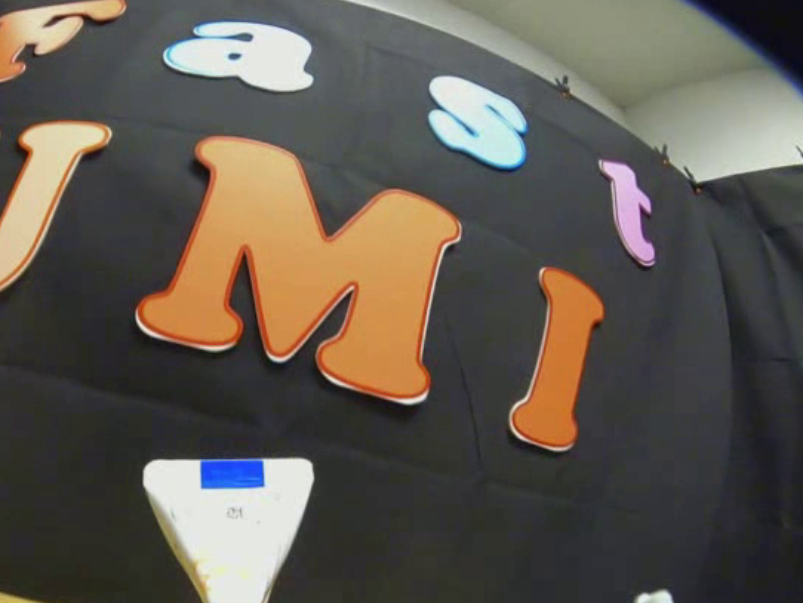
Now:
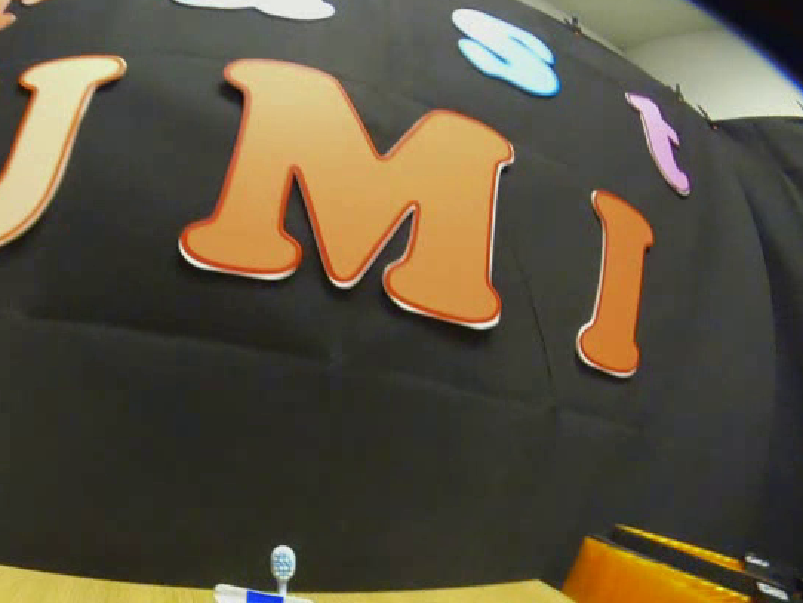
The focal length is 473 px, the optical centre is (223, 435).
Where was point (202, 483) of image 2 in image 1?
[138, 525]
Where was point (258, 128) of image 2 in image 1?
[218, 206]
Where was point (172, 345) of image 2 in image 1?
[122, 402]
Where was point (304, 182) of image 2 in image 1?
[252, 261]
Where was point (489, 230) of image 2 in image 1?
[427, 309]
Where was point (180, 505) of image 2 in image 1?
[117, 544]
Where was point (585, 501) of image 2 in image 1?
[513, 568]
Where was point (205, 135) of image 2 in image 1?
[172, 209]
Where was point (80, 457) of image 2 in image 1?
[34, 492]
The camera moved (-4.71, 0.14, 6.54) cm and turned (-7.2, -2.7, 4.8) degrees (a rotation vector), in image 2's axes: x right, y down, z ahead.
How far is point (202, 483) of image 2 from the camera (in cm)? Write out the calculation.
In image 1: (138, 525)
Lens distortion: too large to triangulate
Depth by eye ≈ 52.8 cm
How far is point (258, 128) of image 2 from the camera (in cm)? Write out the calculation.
In image 1: (218, 206)
Lens distortion: too large to triangulate
Depth by eye ≈ 42.5 cm
